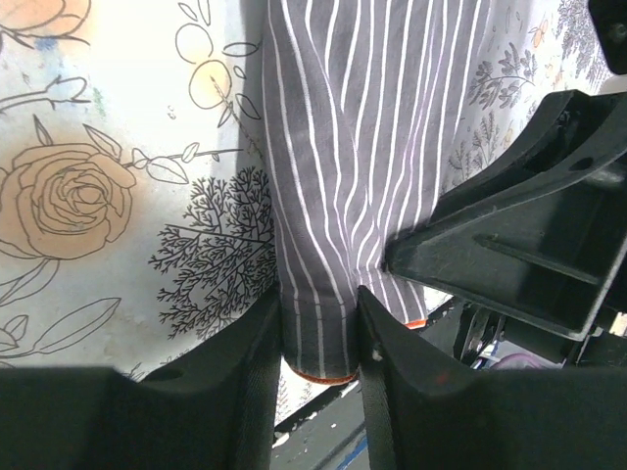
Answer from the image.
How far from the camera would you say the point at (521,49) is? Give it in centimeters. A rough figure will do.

24 centimeters

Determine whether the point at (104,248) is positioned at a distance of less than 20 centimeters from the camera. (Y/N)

Y

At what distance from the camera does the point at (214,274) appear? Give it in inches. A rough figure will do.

5 inches

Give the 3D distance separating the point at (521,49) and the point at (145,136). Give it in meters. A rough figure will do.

0.23 meters

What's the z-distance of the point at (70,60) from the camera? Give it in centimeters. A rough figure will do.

8 centimeters

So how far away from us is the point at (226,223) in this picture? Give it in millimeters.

124 millimeters

